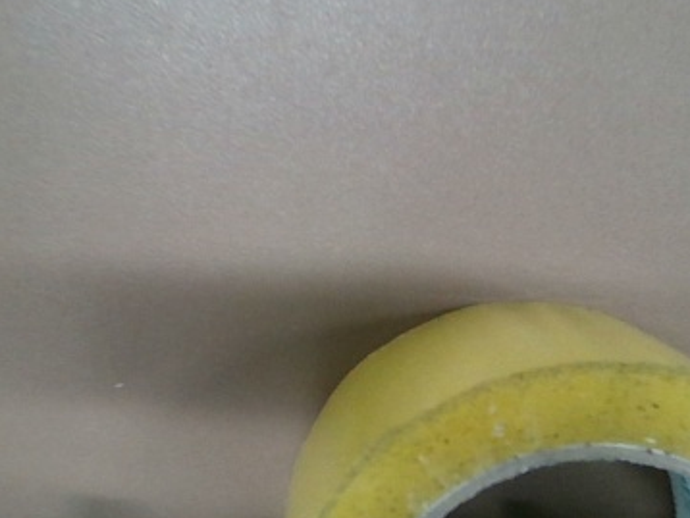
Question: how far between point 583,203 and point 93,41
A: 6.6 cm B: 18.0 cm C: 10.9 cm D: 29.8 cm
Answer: C

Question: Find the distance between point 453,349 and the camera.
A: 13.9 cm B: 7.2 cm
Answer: A

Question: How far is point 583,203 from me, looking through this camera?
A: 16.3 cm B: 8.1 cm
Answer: A

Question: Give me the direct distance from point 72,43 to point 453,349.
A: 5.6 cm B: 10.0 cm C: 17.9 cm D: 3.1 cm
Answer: B

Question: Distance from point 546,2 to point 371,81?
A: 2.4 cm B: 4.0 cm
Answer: B

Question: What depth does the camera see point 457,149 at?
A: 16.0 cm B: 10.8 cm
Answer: A

